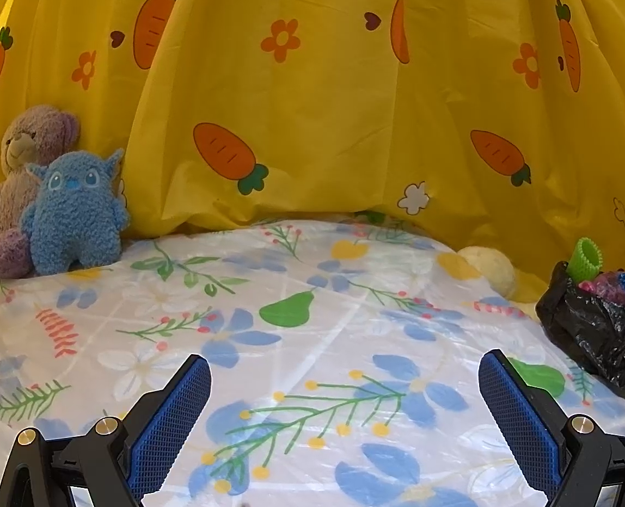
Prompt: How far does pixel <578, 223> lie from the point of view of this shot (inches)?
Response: Roughly 20.3 inches.

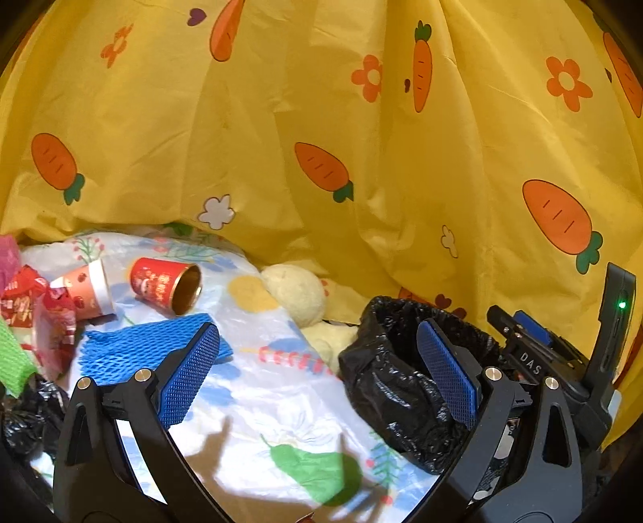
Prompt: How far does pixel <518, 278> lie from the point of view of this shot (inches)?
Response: Roughly 11.8 inches.

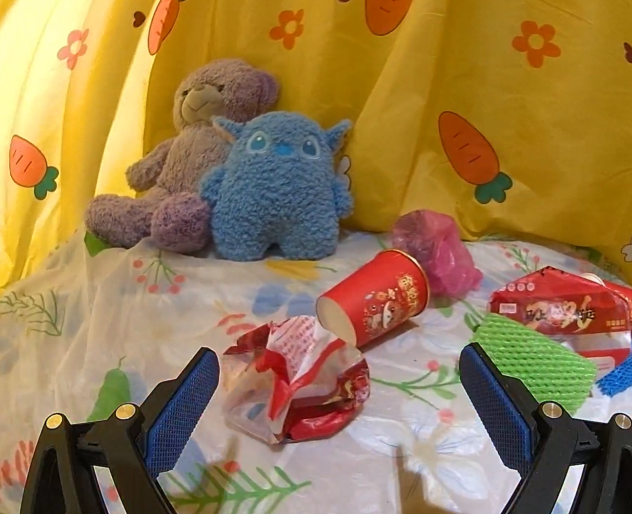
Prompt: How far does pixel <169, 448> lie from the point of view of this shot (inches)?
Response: Roughly 2.6 inches.

